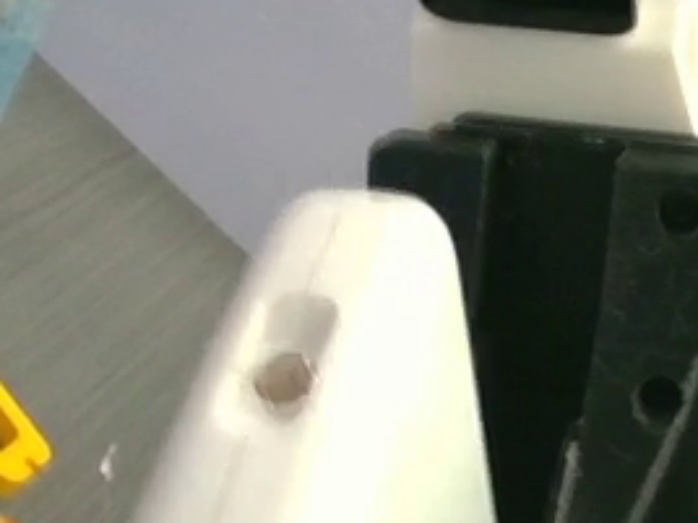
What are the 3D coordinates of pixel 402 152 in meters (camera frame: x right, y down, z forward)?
(0.010, -0.019, 0.203)

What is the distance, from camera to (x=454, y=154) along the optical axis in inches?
7.85

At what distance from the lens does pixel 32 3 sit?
2.536 feet

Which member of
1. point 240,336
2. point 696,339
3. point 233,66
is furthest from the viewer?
point 233,66

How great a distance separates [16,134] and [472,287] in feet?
2.235

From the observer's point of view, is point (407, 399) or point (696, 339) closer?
point (407, 399)

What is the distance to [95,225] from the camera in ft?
2.706

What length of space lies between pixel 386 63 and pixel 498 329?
687 mm

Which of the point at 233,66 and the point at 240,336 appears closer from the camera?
the point at 240,336

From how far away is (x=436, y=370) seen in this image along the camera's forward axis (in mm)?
107

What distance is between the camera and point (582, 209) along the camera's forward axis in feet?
0.667

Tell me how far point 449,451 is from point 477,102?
118 mm

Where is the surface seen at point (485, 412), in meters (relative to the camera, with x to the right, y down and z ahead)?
(0.027, 0.029, 0.218)

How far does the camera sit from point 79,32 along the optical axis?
943 mm

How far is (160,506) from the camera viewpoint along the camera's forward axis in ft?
0.283

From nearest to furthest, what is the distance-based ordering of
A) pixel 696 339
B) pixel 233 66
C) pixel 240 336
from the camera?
pixel 240 336, pixel 696 339, pixel 233 66

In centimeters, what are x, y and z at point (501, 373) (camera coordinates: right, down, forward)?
(2.9, 2.1, 21.5)

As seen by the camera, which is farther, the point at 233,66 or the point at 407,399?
the point at 233,66

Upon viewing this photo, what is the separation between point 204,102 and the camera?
931 mm

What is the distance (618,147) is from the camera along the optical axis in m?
0.201

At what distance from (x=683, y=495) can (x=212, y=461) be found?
13.8 centimetres

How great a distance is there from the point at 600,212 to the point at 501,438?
0.049 m

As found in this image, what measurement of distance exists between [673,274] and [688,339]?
0.011 m
